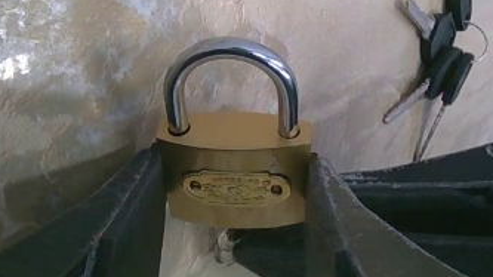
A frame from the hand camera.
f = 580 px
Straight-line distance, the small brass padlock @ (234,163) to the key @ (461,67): 18.2 cm.
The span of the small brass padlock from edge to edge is 3.7 cm.
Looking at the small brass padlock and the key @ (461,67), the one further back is the key.
